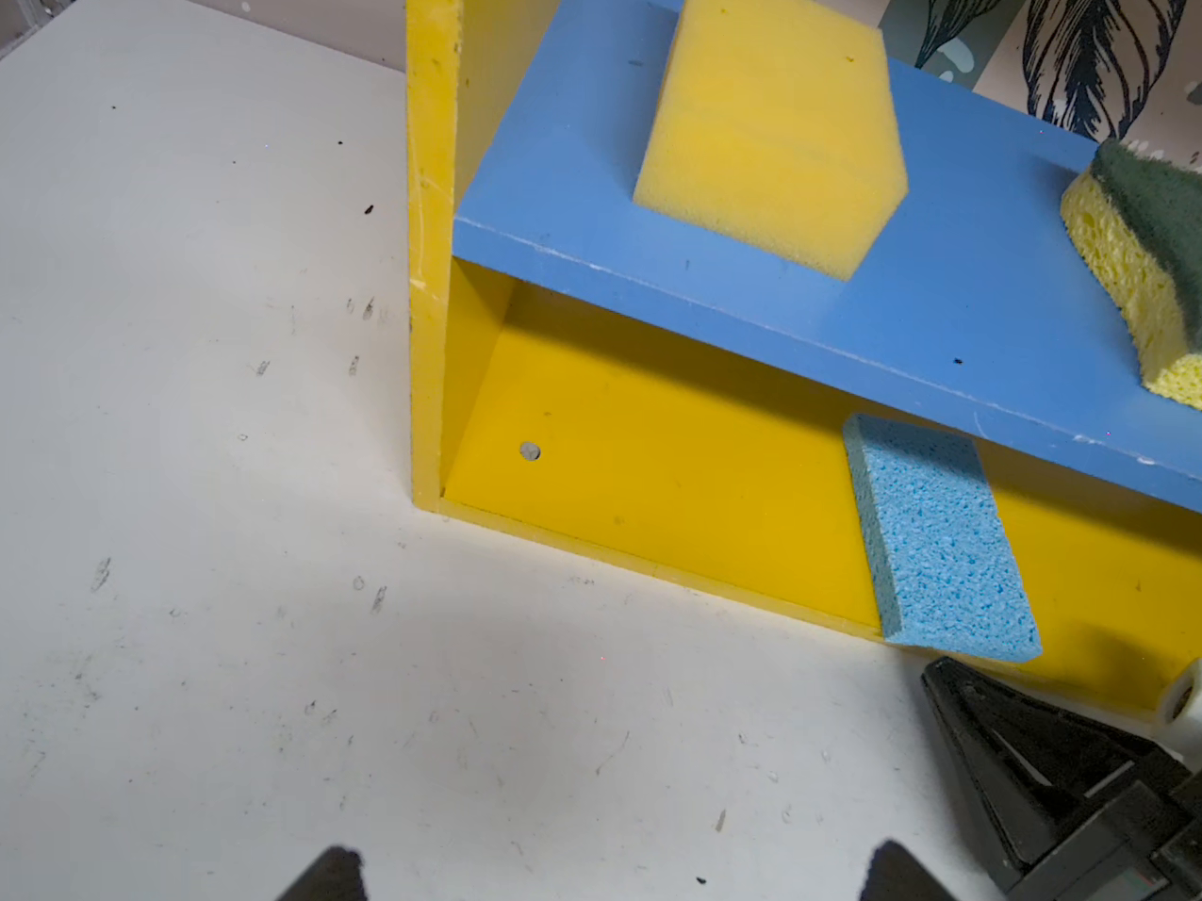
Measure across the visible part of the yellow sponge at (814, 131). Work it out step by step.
Real size ≈ 7.1 cm
Edge pixels: (665, 76), (904, 164)
Size in the image = √((904 - 665)² + (164 - 76)²) = 255 px
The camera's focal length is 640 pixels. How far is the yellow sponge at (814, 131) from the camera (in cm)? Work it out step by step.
Distance from the camera = focal length × real size / size in the image = 640 × 7.1 / 255 = 17.8 cm
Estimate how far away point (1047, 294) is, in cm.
22.3
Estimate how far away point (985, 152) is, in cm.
26.9
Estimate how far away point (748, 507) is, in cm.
31.4
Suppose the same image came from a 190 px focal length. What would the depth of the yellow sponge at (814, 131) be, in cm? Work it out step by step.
Distance from the camera = focal length × real size / size in the image = 190 × 7.1 / 255 = 5.3 cm
